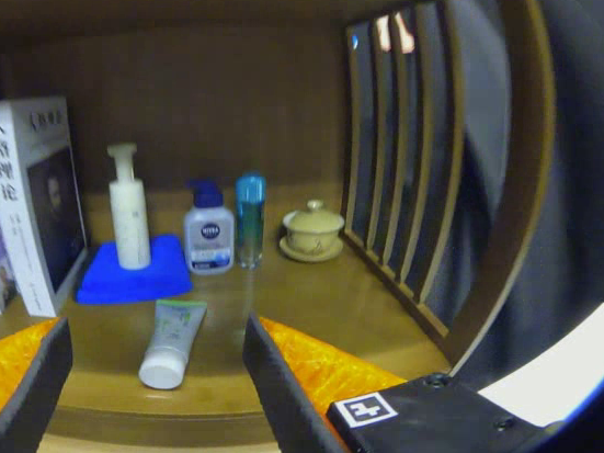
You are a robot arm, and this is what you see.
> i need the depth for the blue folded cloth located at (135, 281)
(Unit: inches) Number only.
14.9
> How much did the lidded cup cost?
Can't tell from the photo.
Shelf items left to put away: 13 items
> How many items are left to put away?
There are 13 items left to put away.
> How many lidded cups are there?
Just one.
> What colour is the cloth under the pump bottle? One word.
Blue
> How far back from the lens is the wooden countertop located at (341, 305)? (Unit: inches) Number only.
16.1
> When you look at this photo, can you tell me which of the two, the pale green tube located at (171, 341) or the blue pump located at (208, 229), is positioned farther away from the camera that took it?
blue pump
